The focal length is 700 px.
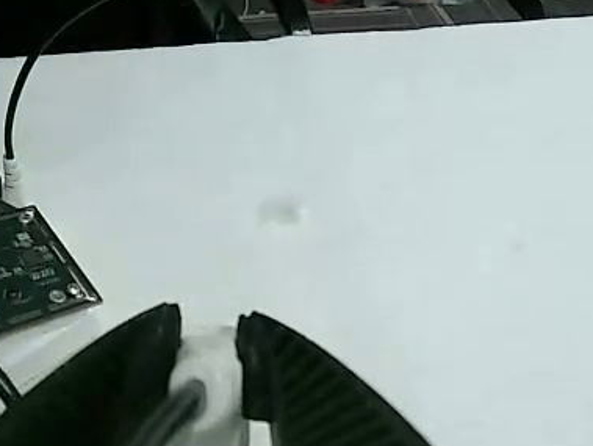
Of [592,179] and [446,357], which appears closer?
[446,357]

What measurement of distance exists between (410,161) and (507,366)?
13.7 cm

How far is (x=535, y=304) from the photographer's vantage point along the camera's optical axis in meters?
0.34

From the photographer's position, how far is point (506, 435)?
0.959ft

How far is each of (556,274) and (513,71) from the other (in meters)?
0.18

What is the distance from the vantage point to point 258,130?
1.374ft

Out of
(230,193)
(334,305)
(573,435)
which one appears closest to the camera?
(573,435)

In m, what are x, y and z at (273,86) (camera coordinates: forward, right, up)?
(0.450, -0.015, 0.087)

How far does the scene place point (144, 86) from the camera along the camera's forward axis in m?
0.44

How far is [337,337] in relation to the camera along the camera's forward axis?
0.32 m

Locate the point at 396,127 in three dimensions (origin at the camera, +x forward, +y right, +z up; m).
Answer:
(0.428, 0.060, 0.057)

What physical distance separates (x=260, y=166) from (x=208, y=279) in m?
0.09

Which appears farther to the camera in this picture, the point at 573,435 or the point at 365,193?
the point at 365,193

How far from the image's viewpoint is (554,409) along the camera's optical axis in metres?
0.30

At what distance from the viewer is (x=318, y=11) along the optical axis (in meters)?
1.72

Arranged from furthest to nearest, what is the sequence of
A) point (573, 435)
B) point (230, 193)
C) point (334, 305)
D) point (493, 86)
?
1. point (493, 86)
2. point (230, 193)
3. point (334, 305)
4. point (573, 435)

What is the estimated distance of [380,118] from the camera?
0.43 meters

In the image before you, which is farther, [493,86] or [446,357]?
[493,86]

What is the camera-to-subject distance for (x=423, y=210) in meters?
0.38

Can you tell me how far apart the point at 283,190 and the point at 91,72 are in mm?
162

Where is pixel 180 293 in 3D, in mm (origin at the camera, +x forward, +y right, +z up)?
(330, -55, -33)

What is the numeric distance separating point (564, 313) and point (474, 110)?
6.11 inches

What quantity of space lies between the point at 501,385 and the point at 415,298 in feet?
0.18
